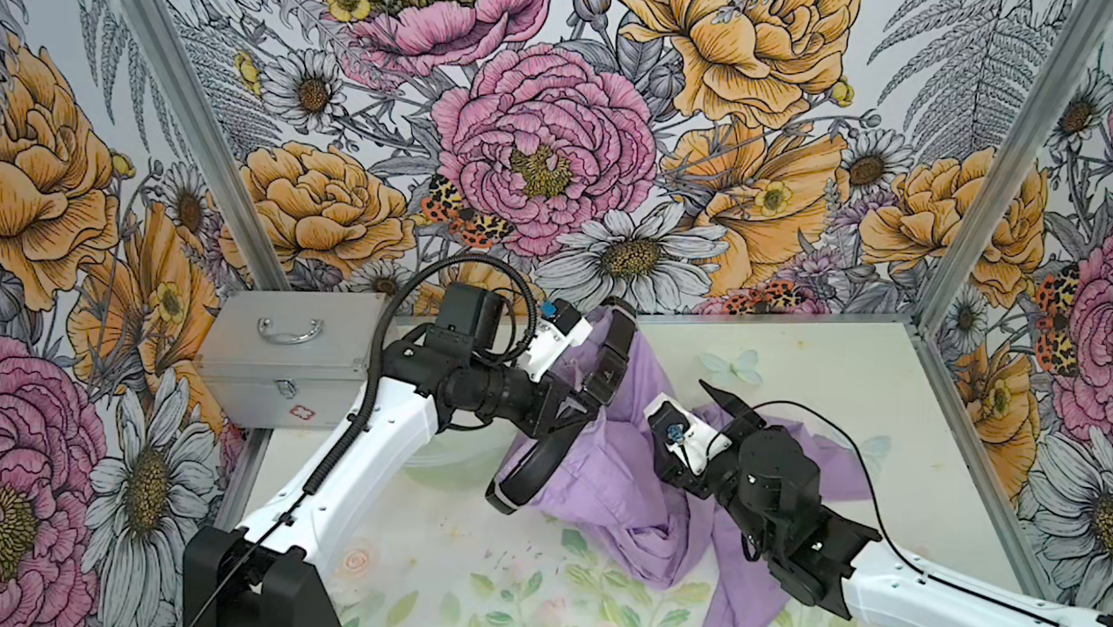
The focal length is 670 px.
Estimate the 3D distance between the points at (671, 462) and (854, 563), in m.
0.214
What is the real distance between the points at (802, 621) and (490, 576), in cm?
42.4
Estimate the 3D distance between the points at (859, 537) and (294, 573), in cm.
47.3
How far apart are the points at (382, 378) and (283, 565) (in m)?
0.186
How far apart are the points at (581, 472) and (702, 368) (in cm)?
47.3
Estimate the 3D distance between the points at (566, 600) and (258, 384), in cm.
55.2
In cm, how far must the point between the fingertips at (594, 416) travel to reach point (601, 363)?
6.5
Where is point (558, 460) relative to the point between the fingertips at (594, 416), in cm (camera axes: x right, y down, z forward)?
-4.2, 5.0, -1.4
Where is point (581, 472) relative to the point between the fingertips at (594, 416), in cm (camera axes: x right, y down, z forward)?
-1.5, 6.4, -1.9
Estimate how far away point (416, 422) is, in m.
0.566
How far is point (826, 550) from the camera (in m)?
0.608
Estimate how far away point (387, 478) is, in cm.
55.1
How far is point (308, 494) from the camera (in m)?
0.485
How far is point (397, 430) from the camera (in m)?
0.549
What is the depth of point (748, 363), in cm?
118.7
